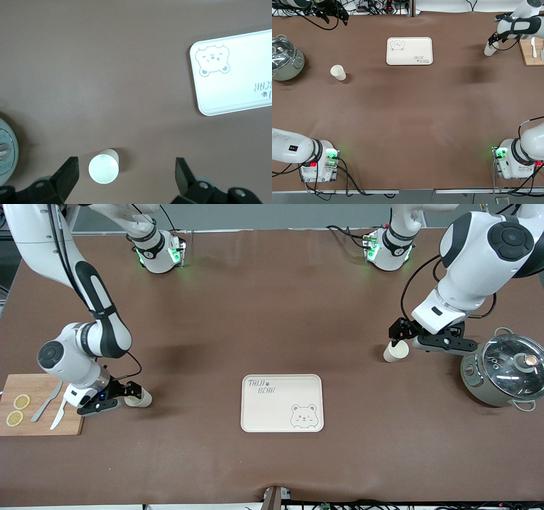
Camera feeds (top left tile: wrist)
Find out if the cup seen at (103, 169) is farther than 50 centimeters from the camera No.
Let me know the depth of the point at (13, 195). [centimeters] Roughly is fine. 10 centimeters.
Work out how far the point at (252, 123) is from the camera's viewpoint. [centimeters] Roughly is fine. 50 centimeters.
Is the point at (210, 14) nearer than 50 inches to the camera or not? Yes.
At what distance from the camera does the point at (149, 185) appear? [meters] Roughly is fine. 0.50 meters.
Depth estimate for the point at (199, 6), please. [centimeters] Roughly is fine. 49 centimeters.
